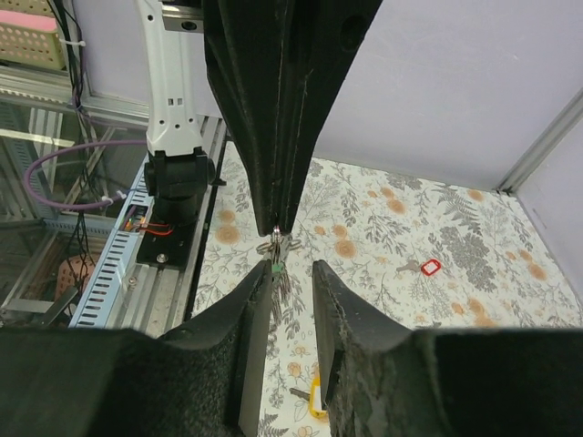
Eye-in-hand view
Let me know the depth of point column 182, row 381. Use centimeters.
4.2

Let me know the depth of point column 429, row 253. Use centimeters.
66.0

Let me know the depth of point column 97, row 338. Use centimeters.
3.4

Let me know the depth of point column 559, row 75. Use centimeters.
71.1

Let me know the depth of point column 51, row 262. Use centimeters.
48.0

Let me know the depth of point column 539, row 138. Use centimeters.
82.0

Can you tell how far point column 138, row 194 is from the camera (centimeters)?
59.1

